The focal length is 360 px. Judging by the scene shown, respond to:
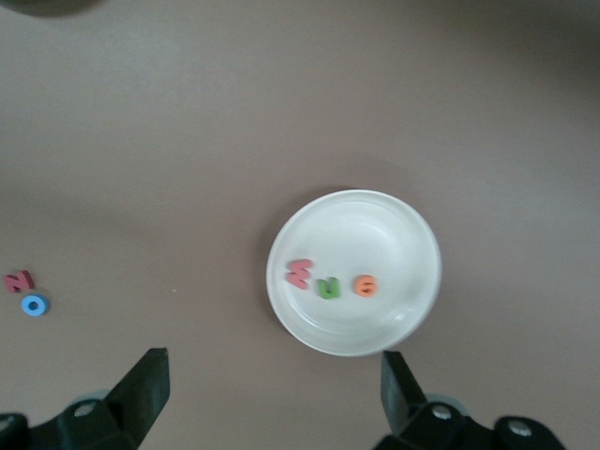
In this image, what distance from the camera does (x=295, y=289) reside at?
42.7 cm

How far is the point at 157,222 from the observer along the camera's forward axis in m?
0.411

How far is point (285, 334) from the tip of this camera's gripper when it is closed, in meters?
0.294

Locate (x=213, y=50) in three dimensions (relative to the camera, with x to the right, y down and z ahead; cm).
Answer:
(-9.4, -18.6, 37.9)

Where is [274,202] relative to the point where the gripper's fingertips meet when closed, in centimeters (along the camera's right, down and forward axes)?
(-2.1, -8.7, 25.2)

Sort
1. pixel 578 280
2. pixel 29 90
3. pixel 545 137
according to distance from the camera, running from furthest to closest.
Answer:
1. pixel 578 280
2. pixel 545 137
3. pixel 29 90

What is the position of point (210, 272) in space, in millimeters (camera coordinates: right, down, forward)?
(-108, 54, 426)

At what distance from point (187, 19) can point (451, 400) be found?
0.559 meters

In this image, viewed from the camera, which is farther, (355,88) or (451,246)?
(451,246)

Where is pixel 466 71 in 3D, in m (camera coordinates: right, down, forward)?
(0.183, -0.173, 0.402)

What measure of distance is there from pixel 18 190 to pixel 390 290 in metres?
0.436

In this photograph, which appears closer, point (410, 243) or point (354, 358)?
point (410, 243)

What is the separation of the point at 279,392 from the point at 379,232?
0.241 meters

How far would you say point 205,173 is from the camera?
40.4 cm

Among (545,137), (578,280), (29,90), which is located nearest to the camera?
(29,90)

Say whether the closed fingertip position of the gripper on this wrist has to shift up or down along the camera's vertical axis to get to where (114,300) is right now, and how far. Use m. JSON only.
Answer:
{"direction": "down", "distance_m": 0.027}

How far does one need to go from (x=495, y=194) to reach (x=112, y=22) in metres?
0.463

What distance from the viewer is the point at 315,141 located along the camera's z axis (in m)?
0.405

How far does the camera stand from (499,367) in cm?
47.7

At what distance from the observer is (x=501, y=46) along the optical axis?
15.71 inches

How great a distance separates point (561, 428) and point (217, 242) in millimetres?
535

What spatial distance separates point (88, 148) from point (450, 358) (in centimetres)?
50.3

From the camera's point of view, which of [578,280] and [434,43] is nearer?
[434,43]

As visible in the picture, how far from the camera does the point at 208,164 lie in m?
0.403

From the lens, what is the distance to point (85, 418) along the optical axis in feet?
0.332

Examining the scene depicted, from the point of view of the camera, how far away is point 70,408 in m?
0.105

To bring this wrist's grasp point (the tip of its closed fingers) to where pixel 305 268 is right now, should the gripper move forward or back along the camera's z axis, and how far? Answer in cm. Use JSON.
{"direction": "forward", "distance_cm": 26.1}
